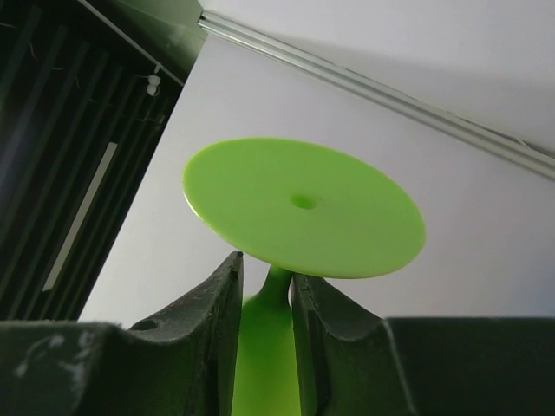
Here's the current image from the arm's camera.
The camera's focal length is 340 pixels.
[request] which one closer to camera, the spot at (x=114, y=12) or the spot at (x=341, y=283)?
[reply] The spot at (x=341, y=283).
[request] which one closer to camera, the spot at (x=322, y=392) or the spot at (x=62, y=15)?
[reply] The spot at (x=322, y=392).
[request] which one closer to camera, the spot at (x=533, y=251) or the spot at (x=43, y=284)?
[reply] The spot at (x=533, y=251).
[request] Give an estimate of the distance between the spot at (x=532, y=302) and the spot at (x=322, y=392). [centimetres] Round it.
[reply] 78cm.
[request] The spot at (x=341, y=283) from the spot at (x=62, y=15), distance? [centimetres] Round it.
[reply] 154cm.
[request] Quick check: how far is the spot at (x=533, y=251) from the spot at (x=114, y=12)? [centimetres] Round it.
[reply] 178cm.
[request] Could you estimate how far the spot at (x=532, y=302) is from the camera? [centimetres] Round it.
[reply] 66cm.
